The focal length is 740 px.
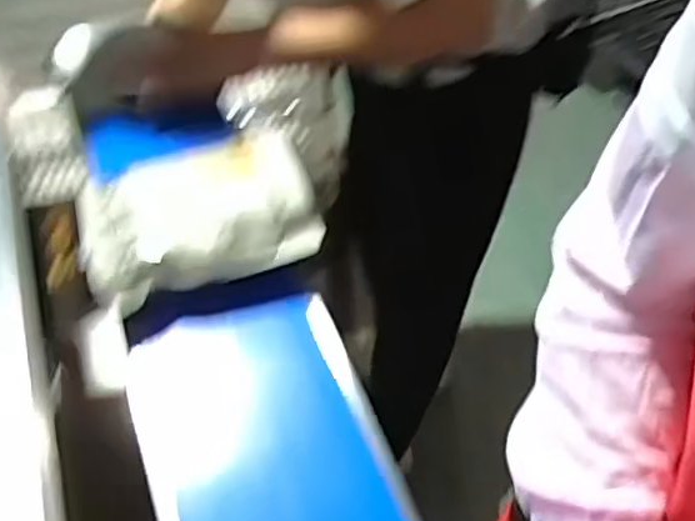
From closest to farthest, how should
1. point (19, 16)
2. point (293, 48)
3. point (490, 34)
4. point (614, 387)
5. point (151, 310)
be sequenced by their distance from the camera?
point (614, 387)
point (151, 310)
point (293, 48)
point (490, 34)
point (19, 16)

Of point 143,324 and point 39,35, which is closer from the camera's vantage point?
point 143,324

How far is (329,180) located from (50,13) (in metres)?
0.633

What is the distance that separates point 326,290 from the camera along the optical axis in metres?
1.501

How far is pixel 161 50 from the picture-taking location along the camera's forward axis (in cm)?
74.2

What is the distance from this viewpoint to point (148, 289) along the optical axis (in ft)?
1.771

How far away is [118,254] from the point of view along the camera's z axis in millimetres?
559

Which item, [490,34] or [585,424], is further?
[490,34]

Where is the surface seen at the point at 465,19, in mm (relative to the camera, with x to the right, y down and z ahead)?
(121, -248, 753)

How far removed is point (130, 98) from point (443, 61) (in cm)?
34.8

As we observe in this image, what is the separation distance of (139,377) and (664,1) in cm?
235.4

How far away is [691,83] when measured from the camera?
0.878 feet

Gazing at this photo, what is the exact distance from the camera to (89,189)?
61.1cm

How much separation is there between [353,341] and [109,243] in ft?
3.583

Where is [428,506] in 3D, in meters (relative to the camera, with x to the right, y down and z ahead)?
(0.119, 0.363, 1.090)

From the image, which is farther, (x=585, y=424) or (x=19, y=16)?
(x=19, y=16)

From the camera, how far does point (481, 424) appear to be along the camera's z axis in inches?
45.86

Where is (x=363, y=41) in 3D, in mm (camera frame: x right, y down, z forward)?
(15, -214, 716)

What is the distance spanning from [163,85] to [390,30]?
0.252 metres

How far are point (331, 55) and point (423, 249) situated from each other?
0.757 m

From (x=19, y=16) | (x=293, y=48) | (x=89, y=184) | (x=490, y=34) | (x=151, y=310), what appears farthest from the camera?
(x=19, y=16)

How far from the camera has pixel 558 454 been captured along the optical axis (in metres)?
0.340

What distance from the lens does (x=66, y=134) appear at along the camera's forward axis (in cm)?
99.9
